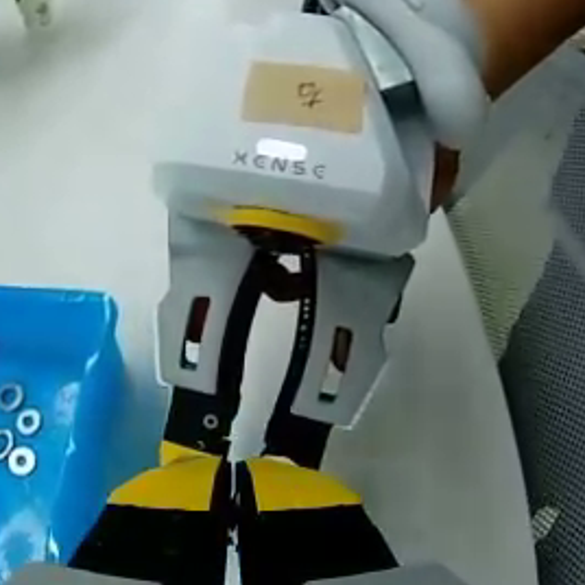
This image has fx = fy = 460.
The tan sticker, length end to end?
25 mm

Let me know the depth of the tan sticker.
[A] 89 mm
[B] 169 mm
A

